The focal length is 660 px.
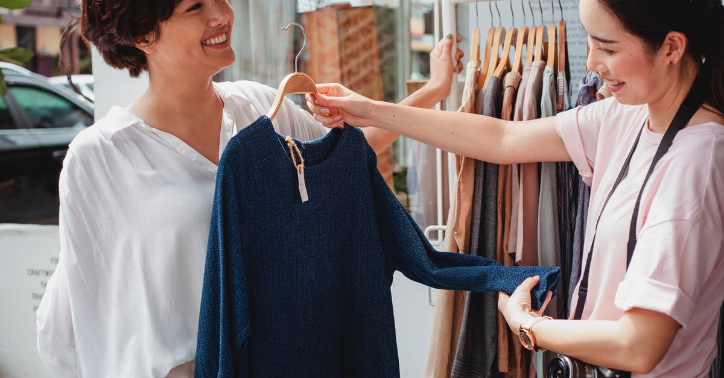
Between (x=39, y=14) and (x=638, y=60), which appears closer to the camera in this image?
(x=638, y=60)

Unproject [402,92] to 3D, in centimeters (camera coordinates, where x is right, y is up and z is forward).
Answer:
(20, 49, 332)

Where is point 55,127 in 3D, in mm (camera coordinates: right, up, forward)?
(-2239, 449, 4785)

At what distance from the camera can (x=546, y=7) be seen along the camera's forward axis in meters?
2.57

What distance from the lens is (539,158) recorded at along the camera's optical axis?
1.61 m

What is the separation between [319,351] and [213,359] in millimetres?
307

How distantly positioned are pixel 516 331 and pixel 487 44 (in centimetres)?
82

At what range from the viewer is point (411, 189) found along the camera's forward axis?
296cm

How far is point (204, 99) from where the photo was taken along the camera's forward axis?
1531mm

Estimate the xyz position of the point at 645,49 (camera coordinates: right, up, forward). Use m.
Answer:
(0.52, 0.25, 1.20)

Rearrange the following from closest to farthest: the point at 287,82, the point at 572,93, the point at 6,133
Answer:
the point at 287,82 → the point at 572,93 → the point at 6,133

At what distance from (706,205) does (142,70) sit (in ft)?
4.09

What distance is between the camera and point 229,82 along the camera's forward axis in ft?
5.51

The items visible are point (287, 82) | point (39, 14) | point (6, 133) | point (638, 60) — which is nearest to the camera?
point (638, 60)

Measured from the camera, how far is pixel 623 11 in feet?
3.86

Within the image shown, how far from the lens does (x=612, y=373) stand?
1265mm

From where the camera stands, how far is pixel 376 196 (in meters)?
1.60

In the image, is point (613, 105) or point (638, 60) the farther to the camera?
point (613, 105)

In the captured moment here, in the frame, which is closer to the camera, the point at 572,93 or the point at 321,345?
the point at 321,345

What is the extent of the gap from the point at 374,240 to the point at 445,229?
516 millimetres

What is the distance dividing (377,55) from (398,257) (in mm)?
1704

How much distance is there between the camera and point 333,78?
117 inches

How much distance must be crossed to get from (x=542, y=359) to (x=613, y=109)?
0.76 m
